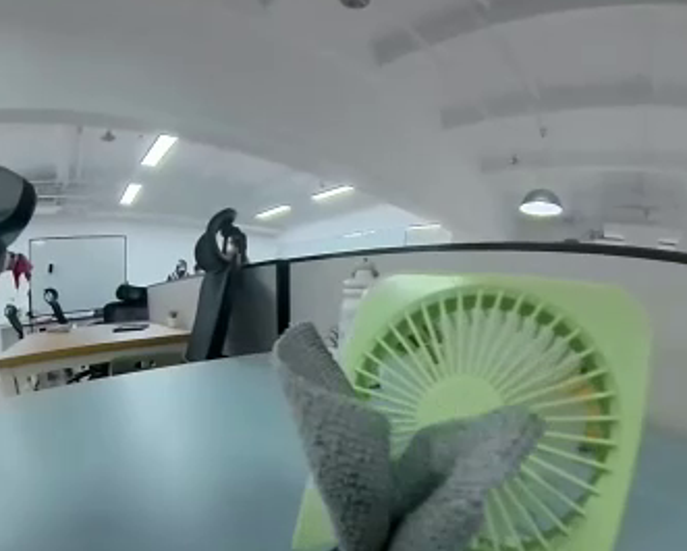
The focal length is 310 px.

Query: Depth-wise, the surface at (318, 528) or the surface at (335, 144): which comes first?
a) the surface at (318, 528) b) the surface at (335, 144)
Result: a
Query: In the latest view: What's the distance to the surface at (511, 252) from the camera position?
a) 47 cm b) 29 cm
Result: a
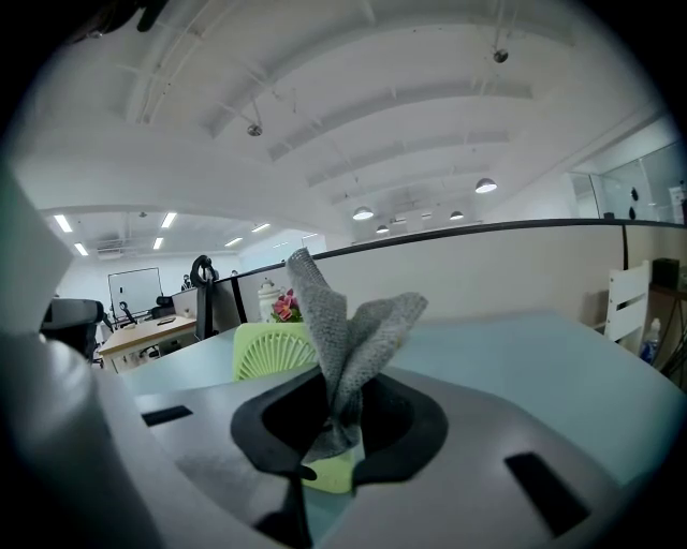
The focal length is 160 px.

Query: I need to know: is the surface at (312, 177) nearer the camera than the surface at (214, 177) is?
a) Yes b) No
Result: b
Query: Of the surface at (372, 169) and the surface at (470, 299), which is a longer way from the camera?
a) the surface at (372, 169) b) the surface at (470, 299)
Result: a
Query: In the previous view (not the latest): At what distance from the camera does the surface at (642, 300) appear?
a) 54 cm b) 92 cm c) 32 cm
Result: c
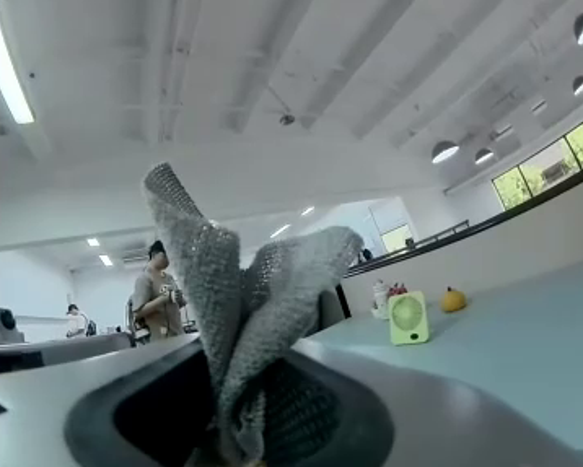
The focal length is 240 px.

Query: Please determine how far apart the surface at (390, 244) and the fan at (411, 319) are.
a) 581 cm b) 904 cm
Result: a
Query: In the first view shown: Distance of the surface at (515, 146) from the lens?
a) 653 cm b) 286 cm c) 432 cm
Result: c
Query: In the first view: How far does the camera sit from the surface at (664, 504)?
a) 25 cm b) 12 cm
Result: b
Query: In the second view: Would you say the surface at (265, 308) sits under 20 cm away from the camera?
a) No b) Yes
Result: a
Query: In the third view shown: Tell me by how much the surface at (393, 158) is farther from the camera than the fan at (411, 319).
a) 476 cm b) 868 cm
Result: a
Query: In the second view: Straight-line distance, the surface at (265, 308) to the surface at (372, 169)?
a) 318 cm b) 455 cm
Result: b
